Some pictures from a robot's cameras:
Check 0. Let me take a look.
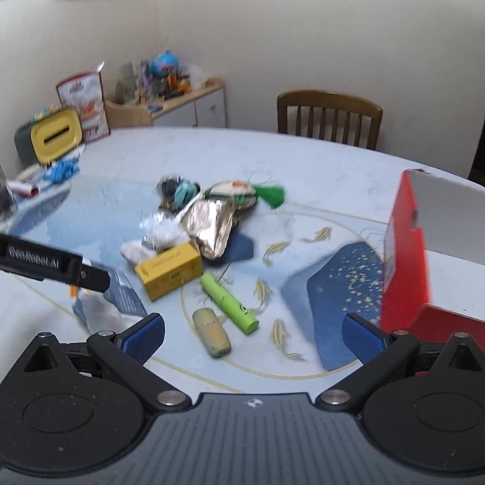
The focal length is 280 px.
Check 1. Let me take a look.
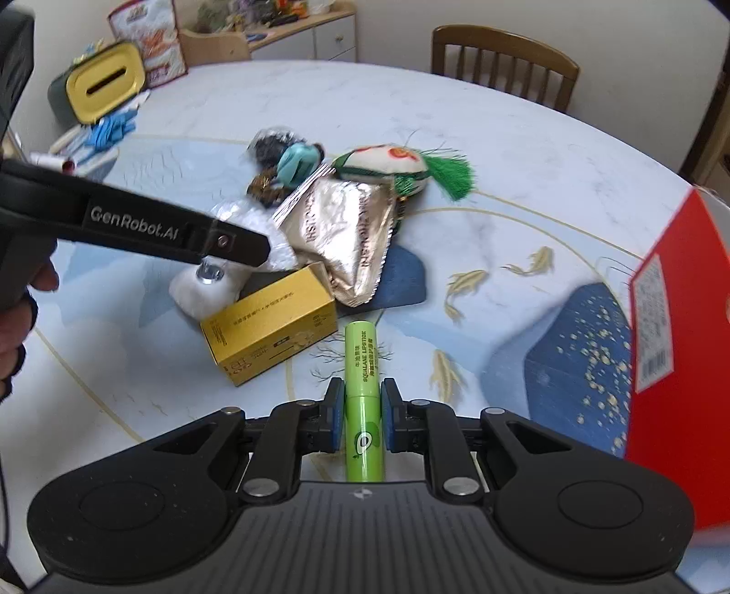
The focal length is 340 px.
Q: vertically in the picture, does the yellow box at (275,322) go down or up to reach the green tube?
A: down
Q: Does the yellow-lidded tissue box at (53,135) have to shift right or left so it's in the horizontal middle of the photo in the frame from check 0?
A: right
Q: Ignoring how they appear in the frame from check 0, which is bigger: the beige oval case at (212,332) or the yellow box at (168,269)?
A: yellow box
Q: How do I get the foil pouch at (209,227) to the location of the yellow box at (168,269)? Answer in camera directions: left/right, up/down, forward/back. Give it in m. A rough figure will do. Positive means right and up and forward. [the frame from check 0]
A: -0.03, -0.05, -0.06
